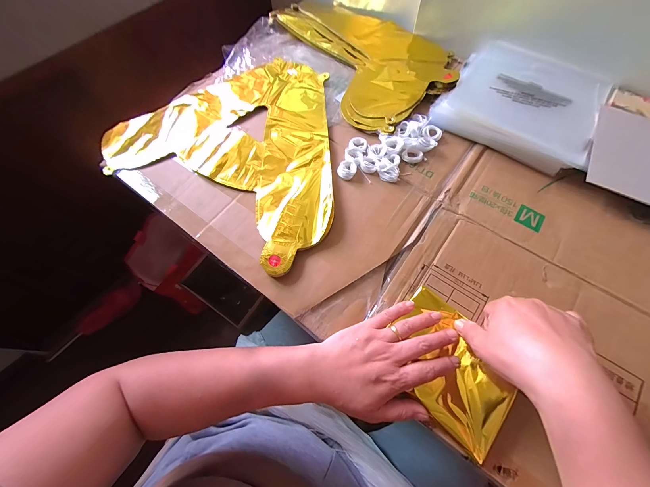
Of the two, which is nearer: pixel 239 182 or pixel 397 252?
pixel 397 252

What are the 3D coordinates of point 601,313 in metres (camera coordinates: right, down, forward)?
(0.318, 0.080, 0.314)

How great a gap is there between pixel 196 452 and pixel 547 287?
49.1 cm

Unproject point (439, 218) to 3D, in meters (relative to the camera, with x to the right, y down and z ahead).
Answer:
(0.158, -0.034, 0.376)

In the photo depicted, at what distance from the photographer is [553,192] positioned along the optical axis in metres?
0.391

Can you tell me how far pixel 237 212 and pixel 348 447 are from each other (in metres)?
0.389

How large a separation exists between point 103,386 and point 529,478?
0.412 m

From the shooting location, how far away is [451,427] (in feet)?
0.891

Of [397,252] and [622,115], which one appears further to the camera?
[622,115]

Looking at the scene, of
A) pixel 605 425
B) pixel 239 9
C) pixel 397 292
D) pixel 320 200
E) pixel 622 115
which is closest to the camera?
pixel 605 425

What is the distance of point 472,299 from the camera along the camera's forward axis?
0.329 m

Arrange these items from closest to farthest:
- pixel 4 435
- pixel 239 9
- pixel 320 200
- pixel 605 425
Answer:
pixel 605 425 < pixel 4 435 < pixel 320 200 < pixel 239 9

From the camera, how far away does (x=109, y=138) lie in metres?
0.469

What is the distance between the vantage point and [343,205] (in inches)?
15.23

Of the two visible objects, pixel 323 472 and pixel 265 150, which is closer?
pixel 323 472

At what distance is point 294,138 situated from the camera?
0.439 metres

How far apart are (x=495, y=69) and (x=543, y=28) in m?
0.190

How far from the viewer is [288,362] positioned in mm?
279

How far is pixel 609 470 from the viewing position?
6.50 inches

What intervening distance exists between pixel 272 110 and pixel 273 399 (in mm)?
430

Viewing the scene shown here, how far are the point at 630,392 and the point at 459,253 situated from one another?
21.4 centimetres

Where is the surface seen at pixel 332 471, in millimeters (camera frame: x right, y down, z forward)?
(10, 291, 348)

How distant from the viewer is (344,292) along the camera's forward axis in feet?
1.118
